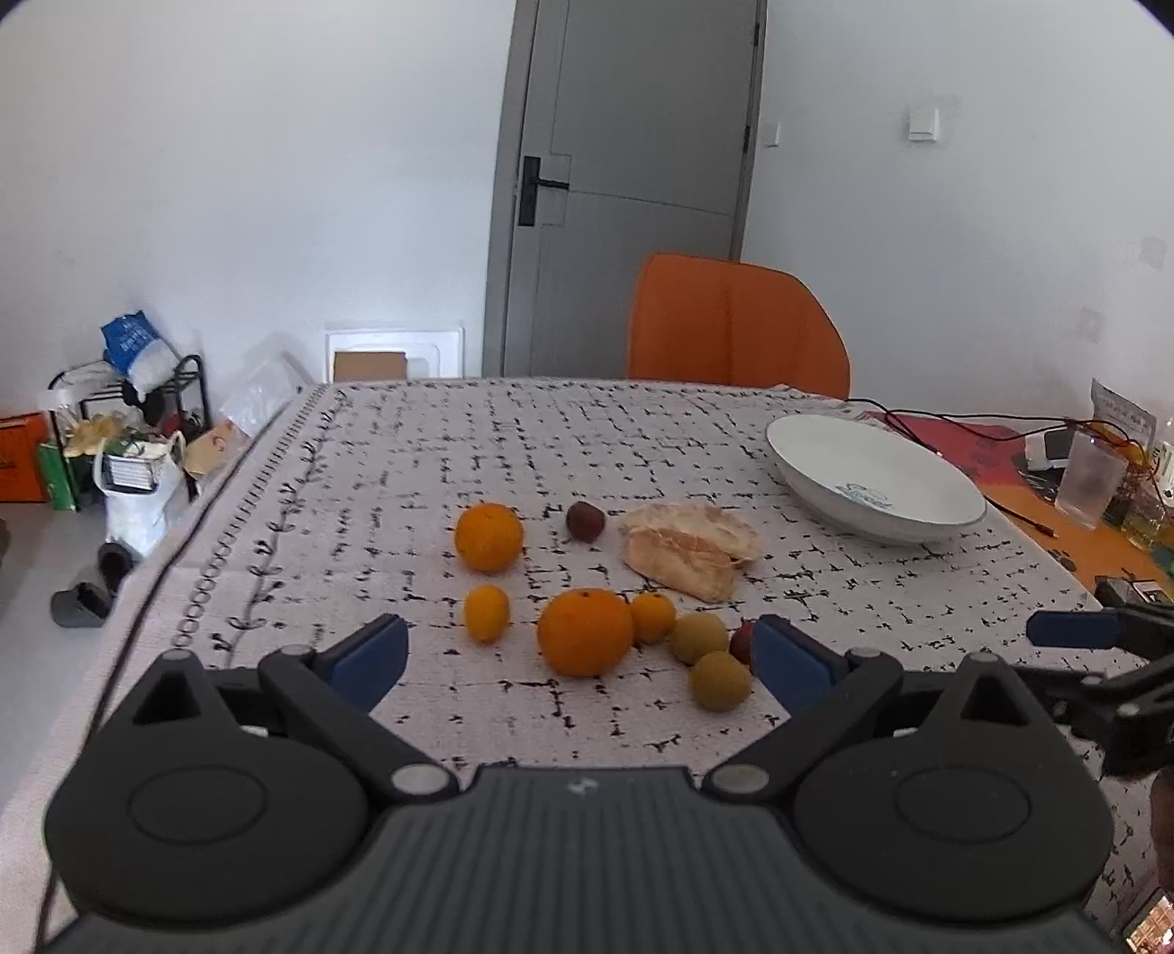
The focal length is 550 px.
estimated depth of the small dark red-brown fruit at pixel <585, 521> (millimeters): 331
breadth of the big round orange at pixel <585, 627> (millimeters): 42
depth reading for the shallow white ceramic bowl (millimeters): 450
